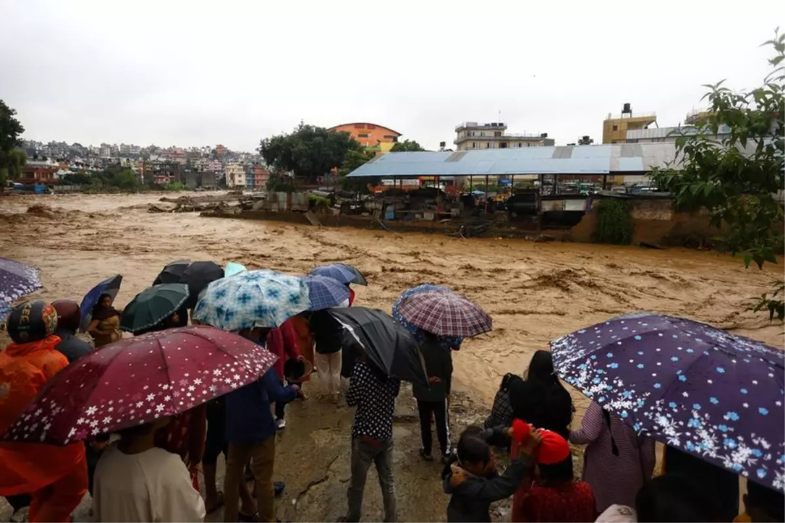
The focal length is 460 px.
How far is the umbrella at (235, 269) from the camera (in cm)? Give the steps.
Opposite edges: (224, 273), (246, 268)
True size ~ 24.1 cm
Size in pixels = sqrt((246 - 224)**2 + (273 - 268)**2) = 23 px
Distance from the camera = focal length * true size / size in pixels = 460 * 24.1 / 23 = 482.0 cm
